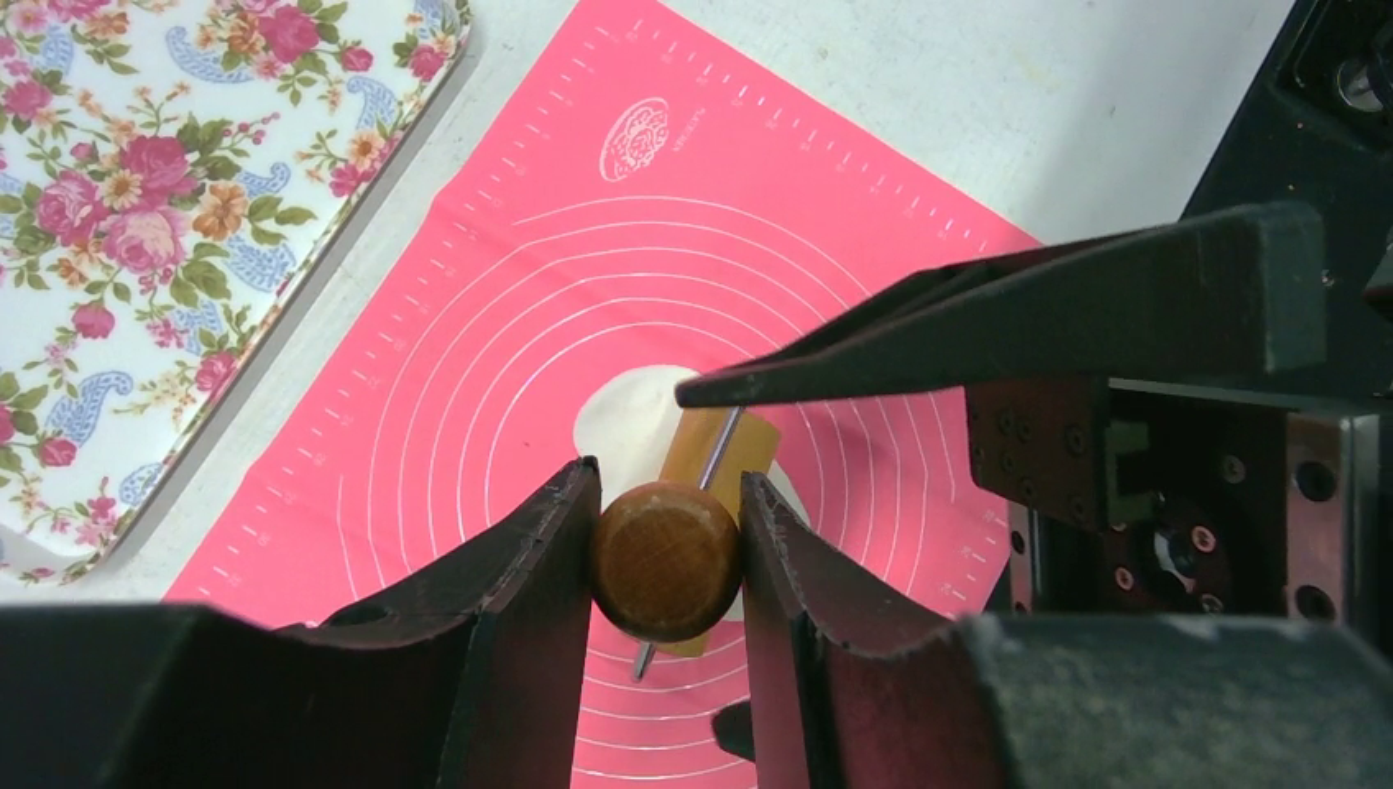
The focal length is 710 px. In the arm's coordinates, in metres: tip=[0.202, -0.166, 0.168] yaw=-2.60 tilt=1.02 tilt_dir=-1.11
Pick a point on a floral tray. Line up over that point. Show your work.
Floral tray: pixel (206, 115)
Going straight down, the gripper lands at: (668, 483)
Error right in the picture ≈ -0.189 m
Error up in the picture ≈ 0.158 m
Picture right, in the arm's axes = (cos(yaw), sin(yaw)) = (cos(-2.60), sin(-2.60)) = (-0.857, -0.516)
Picture up, in the arm's axes = (-sin(yaw), cos(yaw)) = (0.516, -0.857)
Move = error right · picture right + error up · picture up = -0.189 · (-0.857, -0.516) + 0.158 · (0.516, -0.857) = (0.244, -0.038) m
Target = tip + move = (0.202, -0.166) + (0.244, -0.038) = (0.446, -0.204) m
Length of the move = √(0.244² + (-0.038)²) = 0.247 m
Lined up already (within 0.02 m)? 0.247 ≥ 0.02, so no
